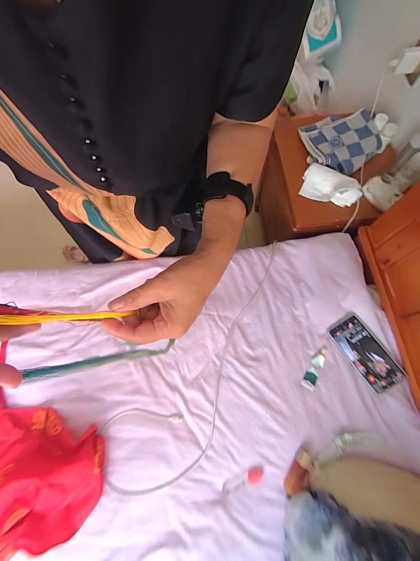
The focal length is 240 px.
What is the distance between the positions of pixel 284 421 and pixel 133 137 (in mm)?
569

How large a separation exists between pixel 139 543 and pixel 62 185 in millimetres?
649

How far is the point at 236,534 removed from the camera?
0.461 metres

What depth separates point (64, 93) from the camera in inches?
6.75

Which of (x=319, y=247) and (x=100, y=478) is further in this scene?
(x=319, y=247)

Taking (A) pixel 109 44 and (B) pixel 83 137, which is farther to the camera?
(B) pixel 83 137

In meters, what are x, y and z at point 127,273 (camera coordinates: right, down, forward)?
(-0.222, -0.020, 0.651)

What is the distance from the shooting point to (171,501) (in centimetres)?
48.3

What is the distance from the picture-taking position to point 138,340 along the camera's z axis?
0.235 metres

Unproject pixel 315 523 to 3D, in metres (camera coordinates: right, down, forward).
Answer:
(0.184, 0.425, 0.421)

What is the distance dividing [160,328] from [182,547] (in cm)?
51.0

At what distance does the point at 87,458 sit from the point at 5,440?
18.9 centimetres

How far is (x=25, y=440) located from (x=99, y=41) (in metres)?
0.681

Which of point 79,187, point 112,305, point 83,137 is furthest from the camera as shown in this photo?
point 79,187

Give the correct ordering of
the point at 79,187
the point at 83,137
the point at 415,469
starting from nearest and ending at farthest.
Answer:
the point at 83,137 < the point at 79,187 < the point at 415,469

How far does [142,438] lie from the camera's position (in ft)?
1.680

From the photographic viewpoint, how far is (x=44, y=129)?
19.6 centimetres

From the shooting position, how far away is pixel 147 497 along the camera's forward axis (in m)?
0.487

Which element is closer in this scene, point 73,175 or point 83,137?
point 83,137

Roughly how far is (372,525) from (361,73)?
1.445 meters

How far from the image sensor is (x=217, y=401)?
1.751 ft

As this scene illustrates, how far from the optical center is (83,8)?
5.42 inches

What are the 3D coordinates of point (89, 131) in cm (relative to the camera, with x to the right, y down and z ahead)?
(-10.0, -12.3, 20.0)
